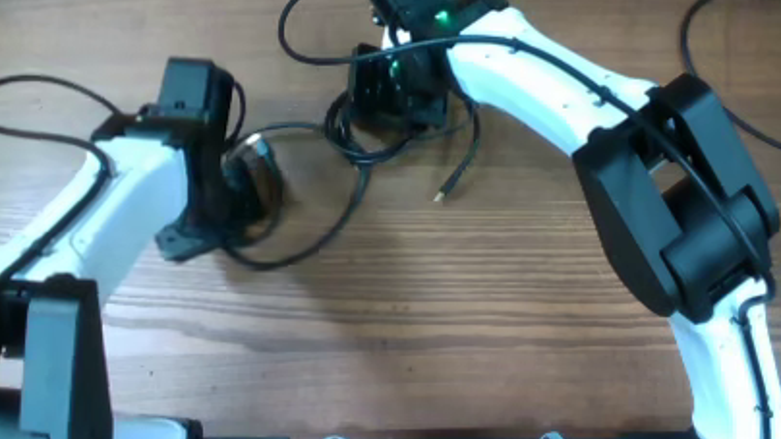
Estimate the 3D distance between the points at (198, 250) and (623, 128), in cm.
43.7
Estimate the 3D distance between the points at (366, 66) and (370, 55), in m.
0.01
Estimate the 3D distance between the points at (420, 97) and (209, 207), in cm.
21.3
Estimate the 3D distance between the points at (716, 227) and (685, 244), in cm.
2.2
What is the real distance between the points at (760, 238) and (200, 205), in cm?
42.8
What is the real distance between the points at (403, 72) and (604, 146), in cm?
31.9
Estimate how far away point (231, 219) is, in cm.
80.6
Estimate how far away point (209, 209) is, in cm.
74.5
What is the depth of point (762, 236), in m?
0.54
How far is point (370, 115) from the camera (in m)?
0.84
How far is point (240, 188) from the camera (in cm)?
82.0
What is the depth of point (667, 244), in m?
0.52
